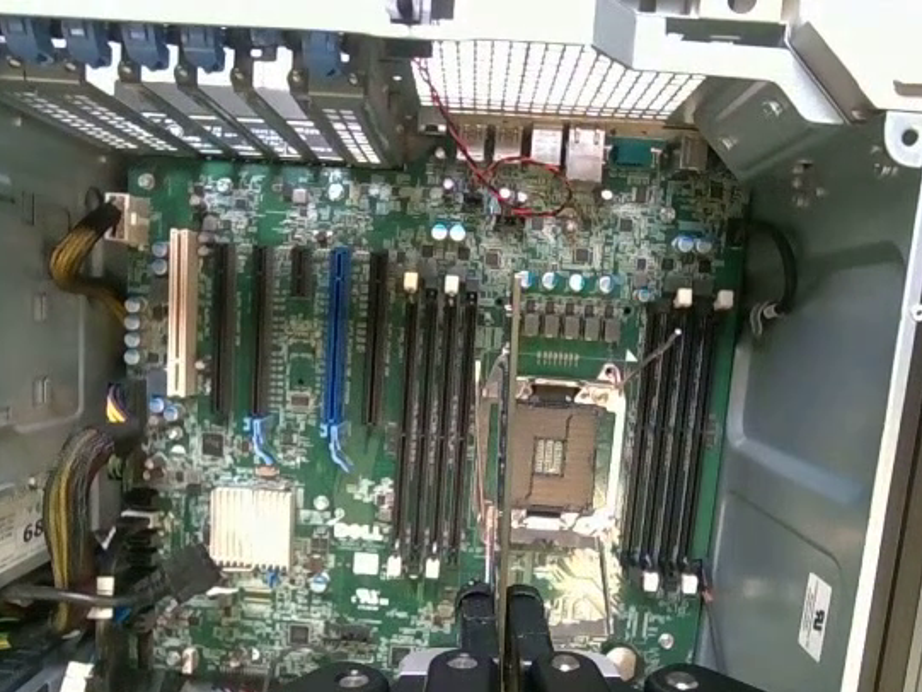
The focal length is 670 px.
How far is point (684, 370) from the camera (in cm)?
34.7
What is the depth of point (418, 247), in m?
0.35
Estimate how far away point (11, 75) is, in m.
0.24
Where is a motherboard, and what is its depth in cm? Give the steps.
Position in the image: (392, 370)
Opposite edges: (148, 417), (725, 407)
Size in the image = sqrt((725 - 148)**2 + (417 - 407)**2) = 577 px
Physical size ~ 30.6 cm
Depth = focal length * physical size / size in the image = 670 * 30.6 / 577 = 35.5 cm
